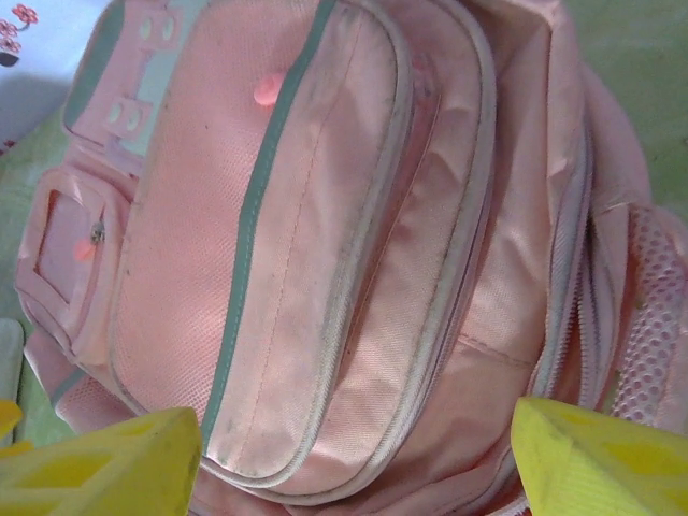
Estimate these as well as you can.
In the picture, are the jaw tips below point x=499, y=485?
No.
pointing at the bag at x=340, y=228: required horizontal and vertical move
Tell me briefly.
Roughly 0.004 m to the left and 0.018 m up.
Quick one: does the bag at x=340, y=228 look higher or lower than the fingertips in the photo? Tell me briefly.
The bag at x=340, y=228 is higher in the photo.
